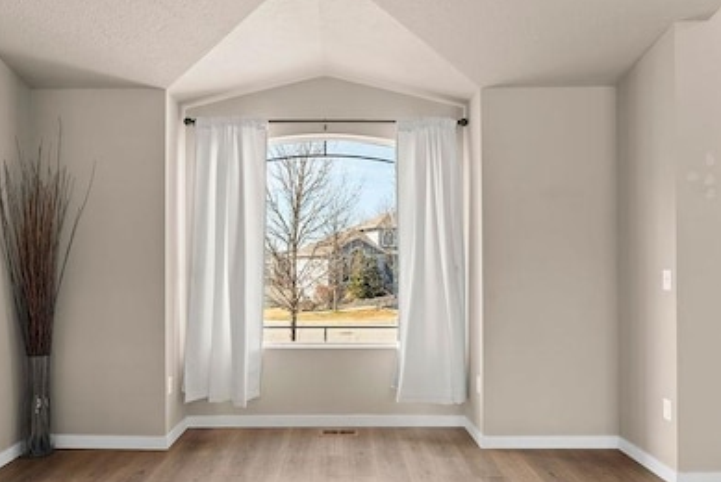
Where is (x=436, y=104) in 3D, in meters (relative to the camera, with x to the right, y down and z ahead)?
(0.58, -1.05, 5.55)

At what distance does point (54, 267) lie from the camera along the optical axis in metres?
4.67

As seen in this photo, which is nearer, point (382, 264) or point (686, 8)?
point (686, 8)

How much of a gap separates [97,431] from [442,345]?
250 cm

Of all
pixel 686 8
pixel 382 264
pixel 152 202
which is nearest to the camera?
pixel 686 8

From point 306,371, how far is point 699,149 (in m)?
3.06

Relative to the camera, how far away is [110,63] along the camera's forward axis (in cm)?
445

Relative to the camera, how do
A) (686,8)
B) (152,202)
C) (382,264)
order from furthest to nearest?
(382,264), (152,202), (686,8)

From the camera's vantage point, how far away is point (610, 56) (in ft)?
14.8

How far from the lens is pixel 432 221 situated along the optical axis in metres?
5.30

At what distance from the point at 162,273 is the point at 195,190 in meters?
0.79

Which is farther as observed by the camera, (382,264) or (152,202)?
(382,264)

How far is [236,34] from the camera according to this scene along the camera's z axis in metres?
4.40

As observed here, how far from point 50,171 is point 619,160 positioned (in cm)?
387

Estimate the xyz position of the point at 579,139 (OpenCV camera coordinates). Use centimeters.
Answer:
(148, -68, 490)

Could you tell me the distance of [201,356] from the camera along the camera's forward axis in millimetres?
5095

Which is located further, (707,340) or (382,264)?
(382,264)

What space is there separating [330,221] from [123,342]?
1883 mm

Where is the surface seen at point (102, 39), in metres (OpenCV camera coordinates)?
(-1.53, -1.19, 4.17)

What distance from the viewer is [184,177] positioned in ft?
17.4

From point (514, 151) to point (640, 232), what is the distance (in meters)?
0.98

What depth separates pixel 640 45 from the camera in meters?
4.36

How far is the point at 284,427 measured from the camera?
530cm
